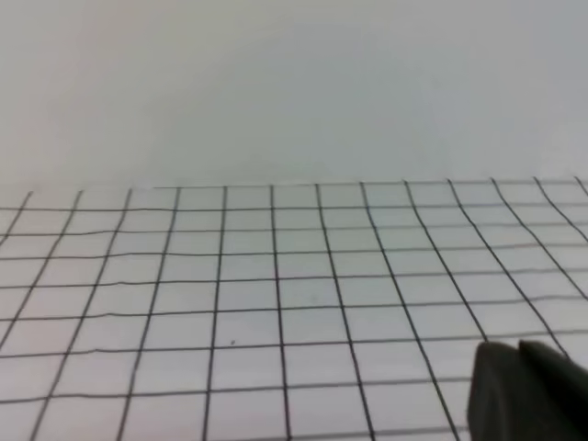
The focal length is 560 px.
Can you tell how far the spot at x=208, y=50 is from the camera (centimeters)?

48.9 centimeters.

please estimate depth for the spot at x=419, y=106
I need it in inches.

21.1 inches.

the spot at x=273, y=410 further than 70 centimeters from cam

No.

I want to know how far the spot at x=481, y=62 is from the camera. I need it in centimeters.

51.5 centimeters.

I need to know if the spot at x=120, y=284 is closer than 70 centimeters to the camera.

Yes.

